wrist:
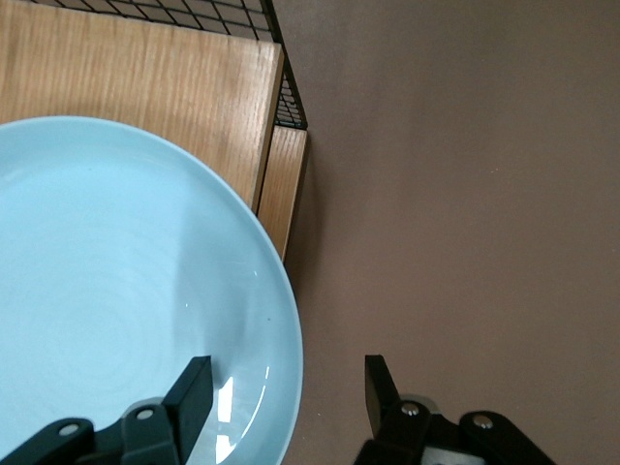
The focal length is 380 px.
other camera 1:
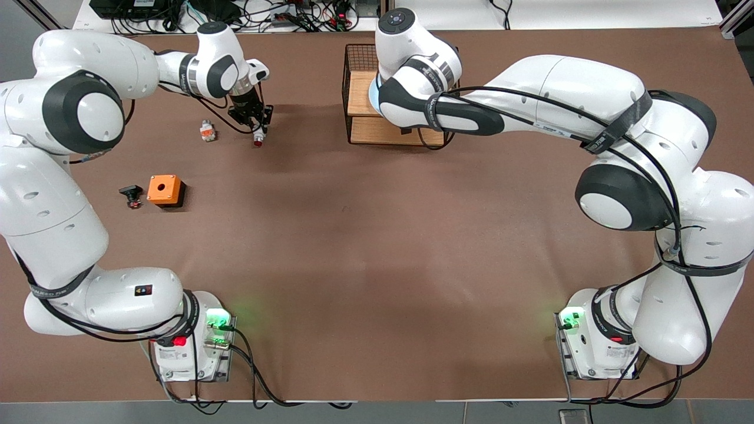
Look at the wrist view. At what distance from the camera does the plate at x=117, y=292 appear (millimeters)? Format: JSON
{"estimate_mm": 158}
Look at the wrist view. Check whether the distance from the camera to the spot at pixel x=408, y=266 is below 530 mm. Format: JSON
{"estimate": true}
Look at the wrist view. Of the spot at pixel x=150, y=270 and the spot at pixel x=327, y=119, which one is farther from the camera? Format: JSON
{"estimate": "spot at pixel x=327, y=119"}
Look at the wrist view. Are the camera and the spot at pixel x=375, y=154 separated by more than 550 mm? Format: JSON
{"estimate": false}
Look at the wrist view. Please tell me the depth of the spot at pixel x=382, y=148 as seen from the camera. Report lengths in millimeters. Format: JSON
{"estimate_mm": 314}
